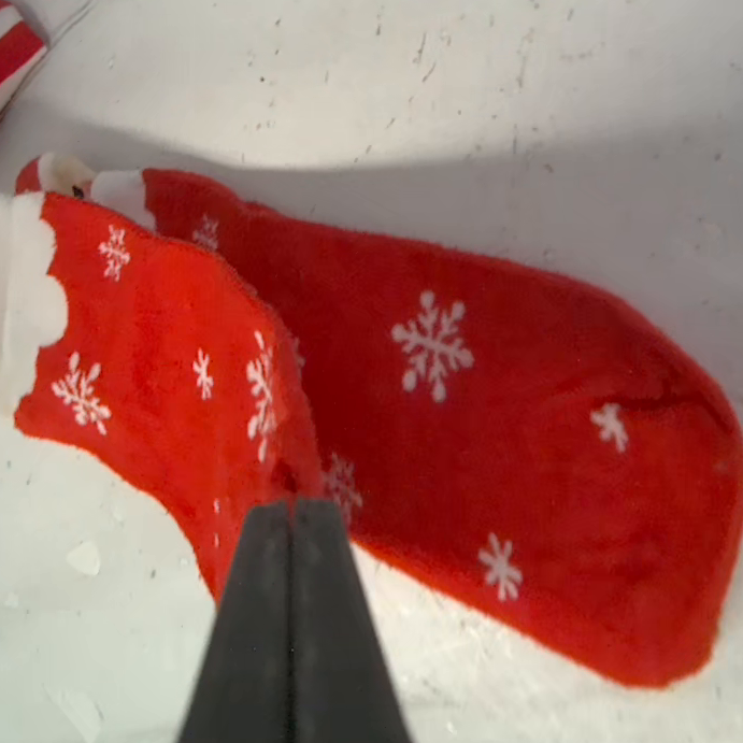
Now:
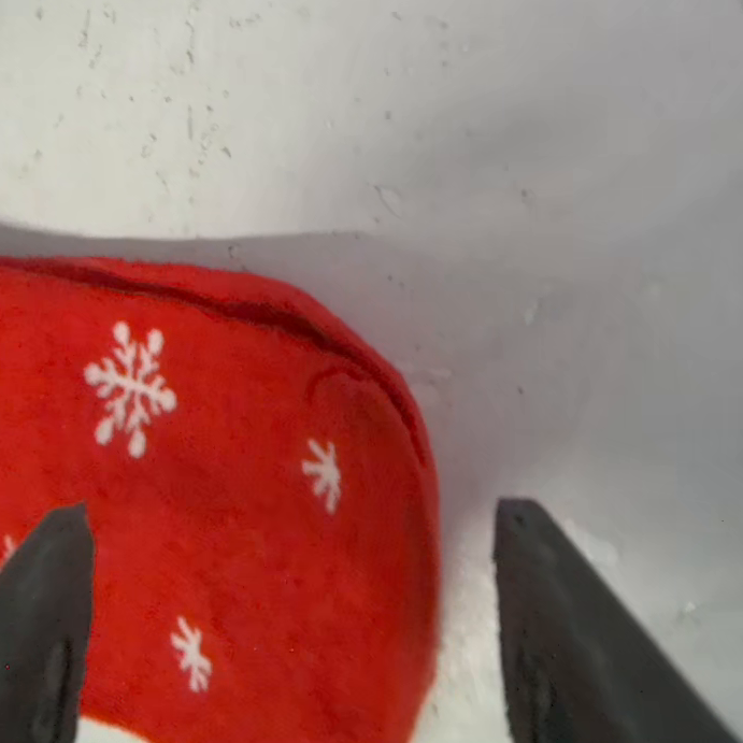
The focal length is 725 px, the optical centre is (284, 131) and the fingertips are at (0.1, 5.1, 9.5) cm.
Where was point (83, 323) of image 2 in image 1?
[393, 290]
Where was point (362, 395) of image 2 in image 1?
[668, 387]
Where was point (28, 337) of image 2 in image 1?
[341, 296]
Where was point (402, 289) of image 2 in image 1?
[719, 313]
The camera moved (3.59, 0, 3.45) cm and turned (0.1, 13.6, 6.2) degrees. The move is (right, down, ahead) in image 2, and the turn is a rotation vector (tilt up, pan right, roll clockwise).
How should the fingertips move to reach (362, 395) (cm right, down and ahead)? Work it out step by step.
In image 1: (668, 387)
Lens distortion: small
Corrected for the turn = (668, 387) rotated by (-0.1, -13.6, -6.2) degrees = (492, 335)
Disparity in x = 492 - 362 = 130 px
Pixels from centre = 492 - 284 = 208 px
Depth = (focal length * move right - pixels from centre * move ahead) / disparity = (725 * 3.59 - 208 * 3.45) / 130 = (2602.75 - 717.6) / 130 = 1885.15 / 130 = 14.5 cm
Right of the camera ~ 1.6 cm
Down from the camera ~ 4.9 cm
Offset = (right, down, depth) - fingertips = (1.6, 4.9, 14.5) - (0.1, 5.1, 9.5) = (1.5, -0.2, 5.0) cm
Between the fingers? no
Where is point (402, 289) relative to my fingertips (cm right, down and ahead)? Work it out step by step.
In image 1: (719, 313)
Lens distortion: small
Corrected for the turn = (719, 313) rotated by (-0.1, -13.6, -6.2) degrees = (526, 261)
Disparity in x = 526 - 402 = 124 px
Pixels from centre = 526 - 284 = 242 px
Depth = (focal length * move right - pixels from centre * move ahead) / disparity = (725 * 3.59 - 242 * 3.45) / 124 = (2602.75 - 834.9) / 124 = 1767.85 / 124 = 14.3 cm
Right of the camera ~ 2.3 cm
Down from the camera ~ 2.9 cm
Offset = (right, down, depth) - fingertips = (2.3, 2.9, 14.3) - (0.1, 5.1, 9.5) = (2.2, -2.2, 4.8) cm
Between the fingers? no
